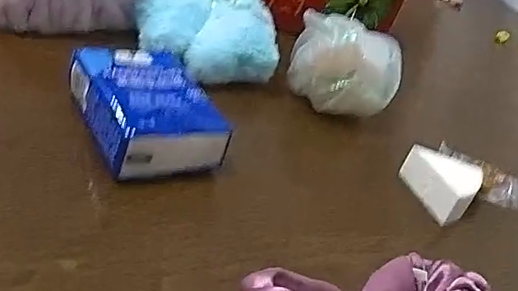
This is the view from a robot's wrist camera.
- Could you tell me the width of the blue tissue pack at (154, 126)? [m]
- 0.060 metres
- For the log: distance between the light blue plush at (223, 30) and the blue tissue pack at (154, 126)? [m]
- 0.116 metres
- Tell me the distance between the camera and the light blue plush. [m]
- 0.344 metres
